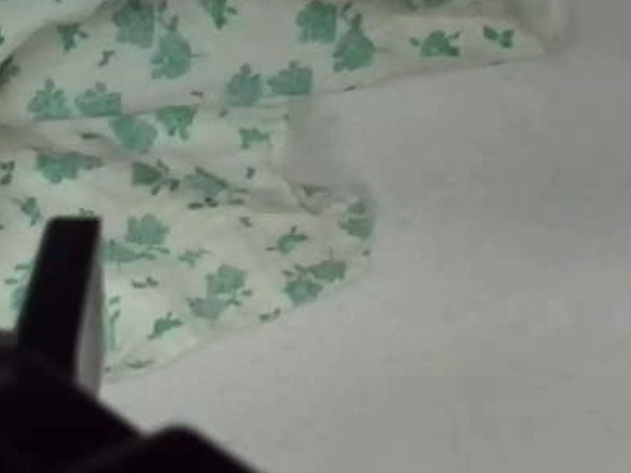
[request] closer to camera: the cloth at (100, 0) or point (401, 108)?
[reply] The cloth at (100, 0) is closer.
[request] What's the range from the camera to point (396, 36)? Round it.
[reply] About 35 cm from the camera.
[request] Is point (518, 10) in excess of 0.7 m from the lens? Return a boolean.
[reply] false
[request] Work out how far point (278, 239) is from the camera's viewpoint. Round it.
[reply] Somewhere near 42 cm.
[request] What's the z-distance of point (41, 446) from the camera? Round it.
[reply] Approximately 10 cm.
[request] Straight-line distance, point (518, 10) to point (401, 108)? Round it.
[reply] The distance is about 5 cm.
